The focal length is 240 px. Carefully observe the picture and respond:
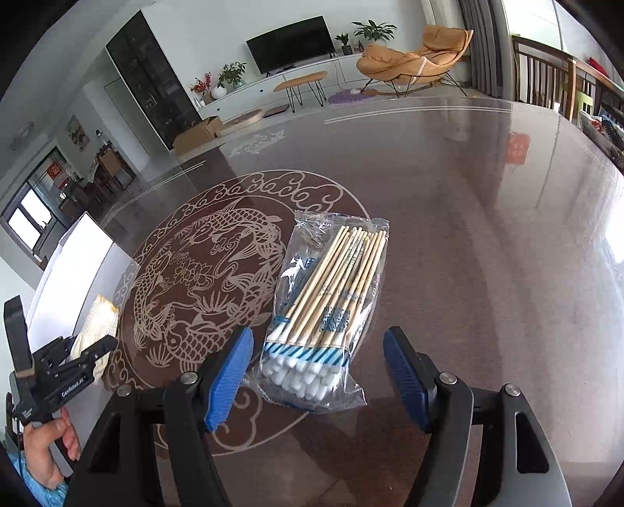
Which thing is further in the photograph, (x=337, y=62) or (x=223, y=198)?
(x=337, y=62)

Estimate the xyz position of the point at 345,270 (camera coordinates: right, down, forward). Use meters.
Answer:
(0.018, 0.002, 0.145)

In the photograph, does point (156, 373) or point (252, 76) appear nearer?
point (156, 373)

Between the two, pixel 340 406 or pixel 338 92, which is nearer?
pixel 340 406

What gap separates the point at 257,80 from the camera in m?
2.044

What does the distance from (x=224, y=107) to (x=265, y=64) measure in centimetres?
72.2

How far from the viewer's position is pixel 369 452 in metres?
0.098

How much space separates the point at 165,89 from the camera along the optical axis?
2027mm

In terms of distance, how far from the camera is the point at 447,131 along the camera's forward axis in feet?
0.781

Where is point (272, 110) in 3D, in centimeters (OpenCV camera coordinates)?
(-48.6, -174.2, 222.4)

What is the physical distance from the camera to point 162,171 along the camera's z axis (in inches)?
97.04

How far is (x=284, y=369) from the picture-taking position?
113 mm

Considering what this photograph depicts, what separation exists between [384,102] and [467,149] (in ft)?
0.690

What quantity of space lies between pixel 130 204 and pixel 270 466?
0.673 metres

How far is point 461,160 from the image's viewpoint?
200mm

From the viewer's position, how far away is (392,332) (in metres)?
0.102

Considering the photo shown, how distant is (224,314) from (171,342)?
0.064 meters

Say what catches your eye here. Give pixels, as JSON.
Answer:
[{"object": "glove", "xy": [96, 332]}]
